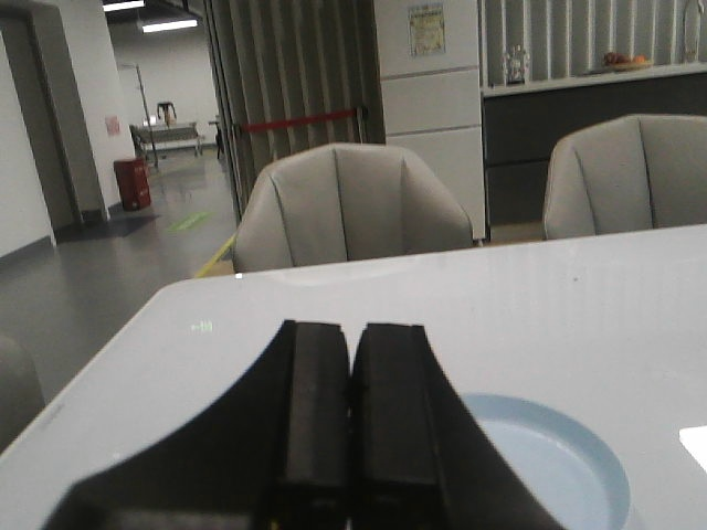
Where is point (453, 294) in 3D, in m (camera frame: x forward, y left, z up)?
(0.747, -0.137, -0.074)

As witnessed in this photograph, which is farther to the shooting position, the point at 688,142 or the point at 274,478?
the point at 688,142

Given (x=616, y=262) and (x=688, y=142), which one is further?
(x=688, y=142)

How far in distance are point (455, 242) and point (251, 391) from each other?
1038 mm

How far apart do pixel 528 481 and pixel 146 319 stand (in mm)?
584

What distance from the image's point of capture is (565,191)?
1.05m

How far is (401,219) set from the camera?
46.61 inches

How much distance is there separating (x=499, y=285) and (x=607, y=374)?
0.870 ft

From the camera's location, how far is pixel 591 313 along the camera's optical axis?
2.093 ft

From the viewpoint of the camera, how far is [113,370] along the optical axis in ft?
2.07

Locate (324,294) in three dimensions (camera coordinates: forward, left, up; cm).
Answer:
(80.5, 4.5, -8.0)

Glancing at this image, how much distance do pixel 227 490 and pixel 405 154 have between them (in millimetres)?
1180

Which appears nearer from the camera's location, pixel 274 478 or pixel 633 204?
pixel 274 478

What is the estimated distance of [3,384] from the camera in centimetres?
68.7

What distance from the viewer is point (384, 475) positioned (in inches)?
2.84

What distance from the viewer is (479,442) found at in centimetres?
8.0

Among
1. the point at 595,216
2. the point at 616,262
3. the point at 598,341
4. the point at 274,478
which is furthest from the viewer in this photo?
the point at 595,216

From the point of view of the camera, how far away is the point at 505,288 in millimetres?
744

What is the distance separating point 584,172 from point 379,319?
62.3 centimetres

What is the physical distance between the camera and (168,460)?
68 mm

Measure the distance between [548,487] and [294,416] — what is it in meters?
0.35

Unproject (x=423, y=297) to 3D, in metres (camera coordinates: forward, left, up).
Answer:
(0.746, -0.095, -0.079)

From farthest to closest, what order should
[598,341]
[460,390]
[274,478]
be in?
[598,341] > [460,390] > [274,478]
